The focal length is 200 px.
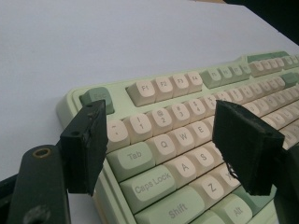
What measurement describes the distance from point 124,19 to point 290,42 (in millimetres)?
418

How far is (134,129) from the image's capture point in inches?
5.20

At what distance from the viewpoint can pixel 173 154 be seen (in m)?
0.137

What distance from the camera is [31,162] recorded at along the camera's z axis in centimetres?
6.3

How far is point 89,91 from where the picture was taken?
0.435 feet

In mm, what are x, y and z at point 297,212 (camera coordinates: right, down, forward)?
(43, 29, 60)

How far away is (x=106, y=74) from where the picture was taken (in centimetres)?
21.1

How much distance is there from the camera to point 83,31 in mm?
245

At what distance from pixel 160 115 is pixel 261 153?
0.082m

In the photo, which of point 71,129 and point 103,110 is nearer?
point 71,129

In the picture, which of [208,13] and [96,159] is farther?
[208,13]

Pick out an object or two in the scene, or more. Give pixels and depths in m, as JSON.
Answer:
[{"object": "keyboard", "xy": [162, 86], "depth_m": 0.165}]

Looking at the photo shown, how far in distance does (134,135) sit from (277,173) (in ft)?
0.266

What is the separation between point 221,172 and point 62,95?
14.0cm

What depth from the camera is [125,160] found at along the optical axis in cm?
11.9

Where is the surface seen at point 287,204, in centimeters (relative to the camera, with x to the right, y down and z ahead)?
(4.3, 2.9, 6.5)

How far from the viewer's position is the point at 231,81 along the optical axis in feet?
0.720

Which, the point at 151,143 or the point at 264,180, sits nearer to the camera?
the point at 264,180
